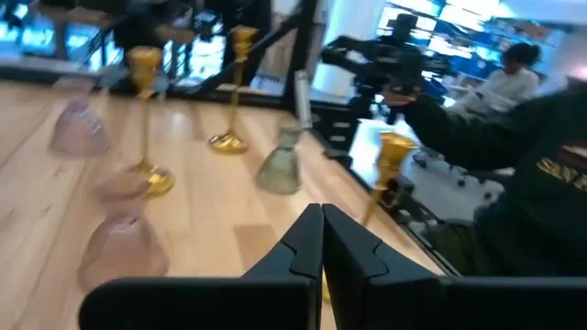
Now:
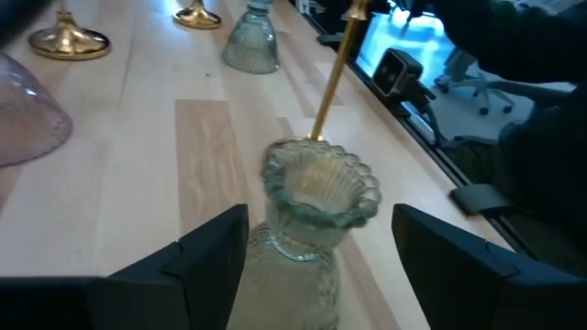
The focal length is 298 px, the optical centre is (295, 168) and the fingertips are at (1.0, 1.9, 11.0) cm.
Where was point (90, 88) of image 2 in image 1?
[170, 223]
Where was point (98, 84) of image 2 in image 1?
[174, 219]
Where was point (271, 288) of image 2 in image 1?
out of view
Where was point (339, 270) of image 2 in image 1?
out of view
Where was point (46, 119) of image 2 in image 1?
[153, 263]
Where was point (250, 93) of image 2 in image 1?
[284, 214]
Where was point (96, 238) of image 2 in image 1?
out of view
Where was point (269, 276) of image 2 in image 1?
out of view
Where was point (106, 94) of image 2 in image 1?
[182, 228]
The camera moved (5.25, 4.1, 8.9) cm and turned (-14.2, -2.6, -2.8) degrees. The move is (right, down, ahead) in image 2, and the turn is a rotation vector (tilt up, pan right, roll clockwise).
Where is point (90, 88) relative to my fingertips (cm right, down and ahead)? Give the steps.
In image 1: (170, 223)
Lens distortion: small
Without the rotation = (170, 223) rotated by (14.2, 2.6, 2.8) degrees = (186, 143)
Parallax in x = 186 - 90 = 96 px
Pixels from centre = 186 - 295 = -109 px
Depth = (focal length × move right - pixels from centre × move ahead) / parallax = (298 × 5.25 - (-109) × 8.9) / 96 = (1564.5 - (-970.1)) / 96 = 2534.6 / 96 = 26.4 cm
Right of the camera ≈ -18.4 cm
Down from the camera ≈ -7.2 cm
Offset = (right, down, depth) - fingertips = (-18.4, -7.2, 26.4) - (1.0, 1.9, 11.0) = (-19.4, -9.1, 15.4) cm
Between the fingers? no
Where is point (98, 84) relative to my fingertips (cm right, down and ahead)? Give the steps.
In image 1: (174, 219)
Lens distortion: small
Without the rotation = (174, 219) rotated by (14.2, 2.6, 2.8) degrees = (190, 139)
Parallax in x = 190 - 98 = 92 px
Pixels from centre = 190 - 295 = -105 px
Depth = (focal length × move right - pixels from centre × move ahead) / parallax = (298 × 5.25 - (-105) × 8.9) / 92 = (1564.5 - (-934.5)) / 92 = 2499 / 92 = 27.2 cm
Right of the camera ≈ -18.2 cm
Down from the camera ≈ -7.7 cm
Offset = (right, down, depth) - fingertips = (-18.2, -7.7, 27.2) - (1.0, 1.9, 11.0) = (-19.2, -9.6, 16.2) cm
Between the fingers? no
